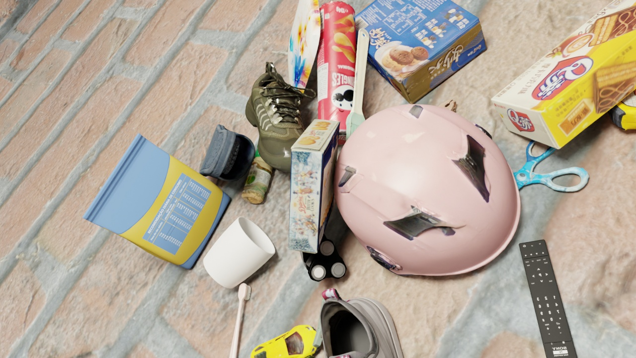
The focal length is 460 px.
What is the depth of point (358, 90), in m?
0.73
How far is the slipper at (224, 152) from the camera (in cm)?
81.0
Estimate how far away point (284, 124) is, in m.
0.73
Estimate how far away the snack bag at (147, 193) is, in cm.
77.2
